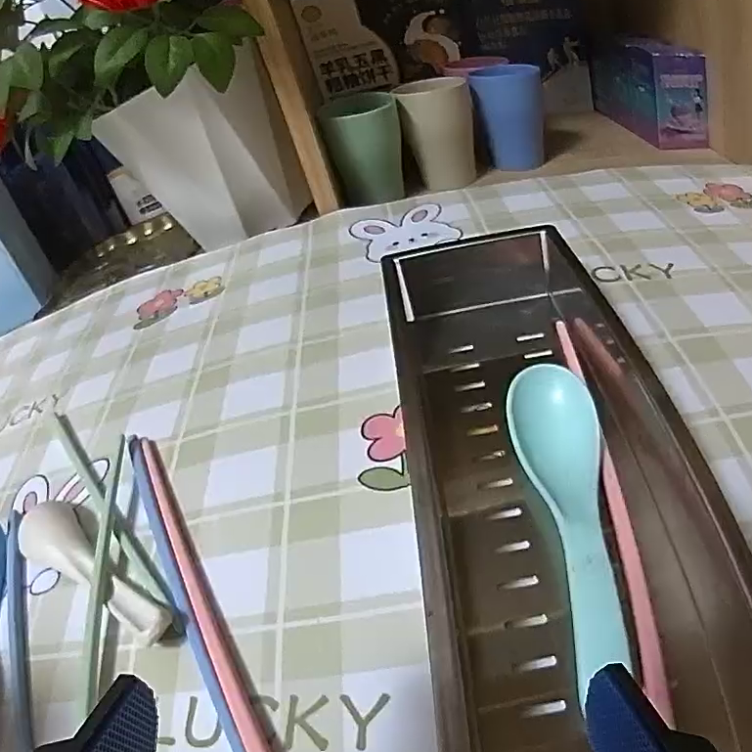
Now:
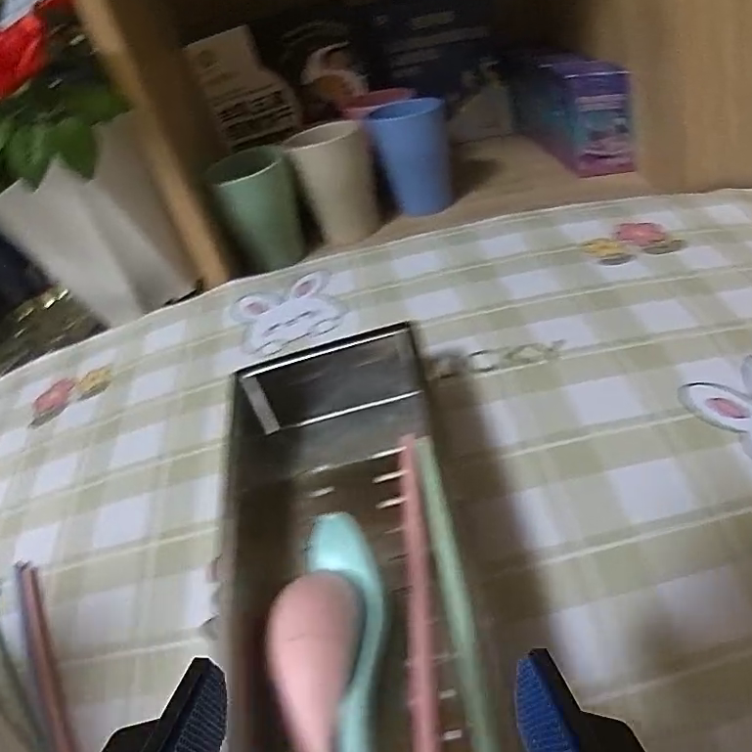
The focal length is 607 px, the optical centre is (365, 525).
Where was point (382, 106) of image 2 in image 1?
[481, 67]
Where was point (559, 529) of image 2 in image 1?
[701, 399]
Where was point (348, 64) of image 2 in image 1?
[445, 30]
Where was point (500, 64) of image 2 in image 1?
[581, 45]
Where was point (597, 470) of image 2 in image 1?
[724, 359]
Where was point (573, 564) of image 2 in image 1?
[719, 426]
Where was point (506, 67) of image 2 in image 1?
[587, 49]
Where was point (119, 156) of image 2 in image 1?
[243, 80]
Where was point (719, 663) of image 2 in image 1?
out of view
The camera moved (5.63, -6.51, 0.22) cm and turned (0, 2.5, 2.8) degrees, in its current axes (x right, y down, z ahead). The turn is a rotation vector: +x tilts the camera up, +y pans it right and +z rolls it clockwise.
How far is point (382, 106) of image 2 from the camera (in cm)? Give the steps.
Same point in image 1: (481, 67)
Lens distortion: too large to triangulate
Depth by eye ≈ 46.4 cm
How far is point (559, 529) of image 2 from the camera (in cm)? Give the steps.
Same point in image 1: (701, 399)
Lens distortion: too large to triangulate
Depth by eye ≈ 24.2 cm
